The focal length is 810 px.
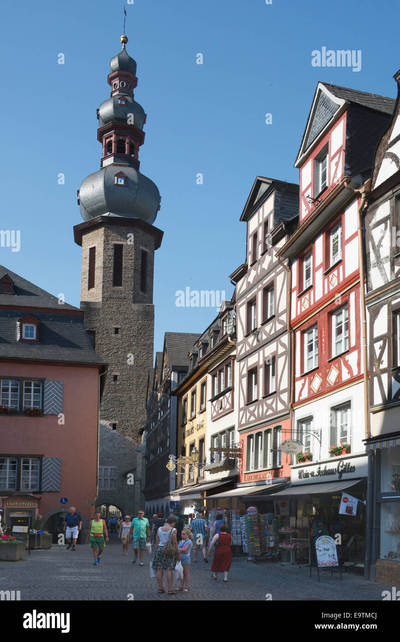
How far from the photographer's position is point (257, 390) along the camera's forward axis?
2691 cm

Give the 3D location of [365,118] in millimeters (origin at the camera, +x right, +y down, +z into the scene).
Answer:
(4133, -5060, 20125)

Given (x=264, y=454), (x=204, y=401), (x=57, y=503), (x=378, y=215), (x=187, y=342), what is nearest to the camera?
(x=378, y=215)

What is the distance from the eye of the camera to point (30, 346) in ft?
111

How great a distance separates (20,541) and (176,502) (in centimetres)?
2101

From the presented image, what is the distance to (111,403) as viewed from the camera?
56.9 m

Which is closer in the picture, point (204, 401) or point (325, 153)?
point (325, 153)

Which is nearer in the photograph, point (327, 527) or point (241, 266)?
point (327, 527)

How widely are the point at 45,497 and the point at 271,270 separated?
1332 cm

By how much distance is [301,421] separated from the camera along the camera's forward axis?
22.2 m

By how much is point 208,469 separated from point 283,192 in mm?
11572

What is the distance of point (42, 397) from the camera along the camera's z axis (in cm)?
3316

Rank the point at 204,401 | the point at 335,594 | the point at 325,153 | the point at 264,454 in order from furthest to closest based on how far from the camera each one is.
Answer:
1. the point at 204,401
2. the point at 264,454
3. the point at 325,153
4. the point at 335,594

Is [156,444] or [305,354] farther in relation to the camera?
[156,444]

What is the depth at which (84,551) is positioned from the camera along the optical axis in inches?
1052

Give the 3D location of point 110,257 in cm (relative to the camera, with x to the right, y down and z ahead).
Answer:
(-679, -482, 6122)

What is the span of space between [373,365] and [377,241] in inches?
105

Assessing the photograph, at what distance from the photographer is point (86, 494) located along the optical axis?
32.6 m

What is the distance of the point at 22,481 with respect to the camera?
3183 centimetres

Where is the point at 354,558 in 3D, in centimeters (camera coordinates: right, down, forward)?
(334, 513, 1745)

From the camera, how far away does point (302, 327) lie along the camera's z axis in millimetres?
22578

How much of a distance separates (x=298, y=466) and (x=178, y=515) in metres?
22.8

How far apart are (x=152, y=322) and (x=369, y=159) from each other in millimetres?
40643
